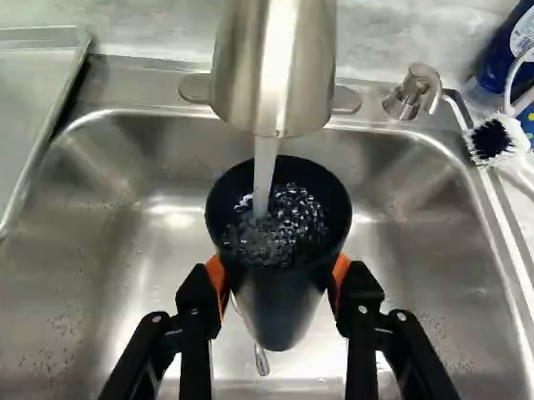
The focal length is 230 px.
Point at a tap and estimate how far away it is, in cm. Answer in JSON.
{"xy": [272, 73], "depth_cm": 7.8}
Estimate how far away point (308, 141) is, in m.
0.339
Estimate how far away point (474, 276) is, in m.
0.285
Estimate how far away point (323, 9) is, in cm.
7.8
